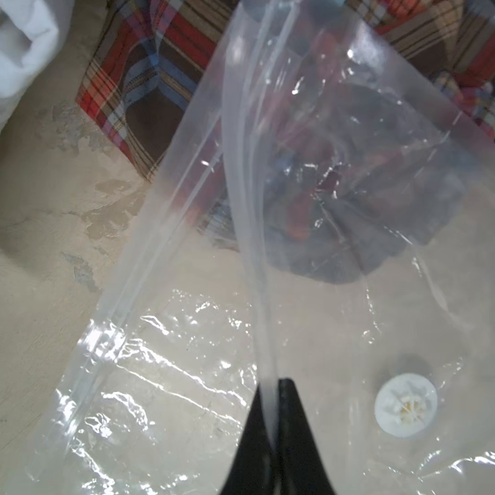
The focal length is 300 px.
In the real world, how wide is the valve (cm)? -> 5.9cm
Can you tell how far the valve is from the camera (cm)? -> 26.8cm
